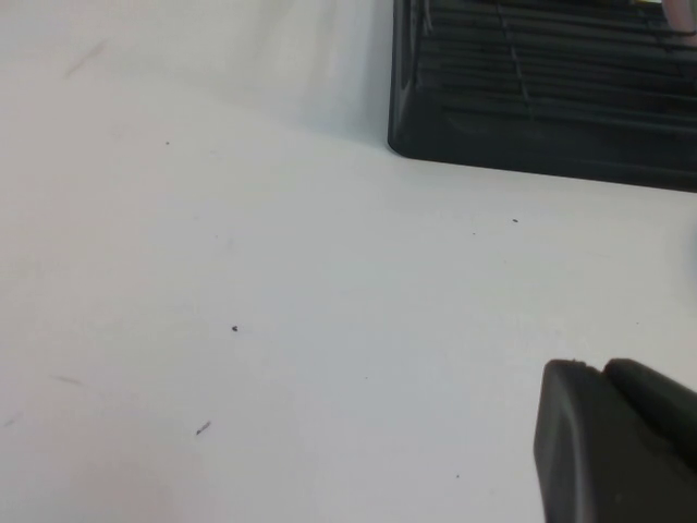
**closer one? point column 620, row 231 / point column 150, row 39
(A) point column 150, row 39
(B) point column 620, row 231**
B

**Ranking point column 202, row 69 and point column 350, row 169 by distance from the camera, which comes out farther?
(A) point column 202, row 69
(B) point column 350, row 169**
A

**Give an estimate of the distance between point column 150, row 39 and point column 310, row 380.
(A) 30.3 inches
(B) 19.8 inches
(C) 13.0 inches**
C

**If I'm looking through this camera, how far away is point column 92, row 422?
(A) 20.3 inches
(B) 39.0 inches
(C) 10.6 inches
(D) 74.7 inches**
C

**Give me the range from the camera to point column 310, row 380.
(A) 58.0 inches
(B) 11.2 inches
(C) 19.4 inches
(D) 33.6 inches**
B

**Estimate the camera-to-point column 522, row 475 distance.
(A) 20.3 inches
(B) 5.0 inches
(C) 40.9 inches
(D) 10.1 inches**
D

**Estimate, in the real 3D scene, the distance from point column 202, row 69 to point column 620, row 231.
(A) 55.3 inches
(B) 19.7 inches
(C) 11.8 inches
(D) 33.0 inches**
C

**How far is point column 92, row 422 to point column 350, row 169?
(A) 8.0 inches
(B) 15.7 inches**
A

